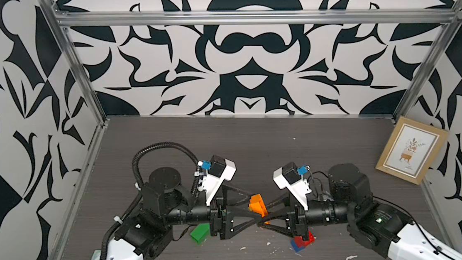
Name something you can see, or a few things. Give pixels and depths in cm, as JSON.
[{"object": "wooden picture frame", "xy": [411, 148], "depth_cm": 101.8}]
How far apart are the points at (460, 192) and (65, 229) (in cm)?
121.7
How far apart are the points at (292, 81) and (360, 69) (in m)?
0.240
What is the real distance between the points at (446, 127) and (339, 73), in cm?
38.4
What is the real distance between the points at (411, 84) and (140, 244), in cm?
108.3
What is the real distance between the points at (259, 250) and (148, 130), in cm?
65.8
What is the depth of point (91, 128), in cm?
125.1
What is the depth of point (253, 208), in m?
0.642
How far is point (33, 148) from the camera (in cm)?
87.1
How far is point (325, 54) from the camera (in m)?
1.074
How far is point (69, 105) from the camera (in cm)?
105.4
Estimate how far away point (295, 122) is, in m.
1.259
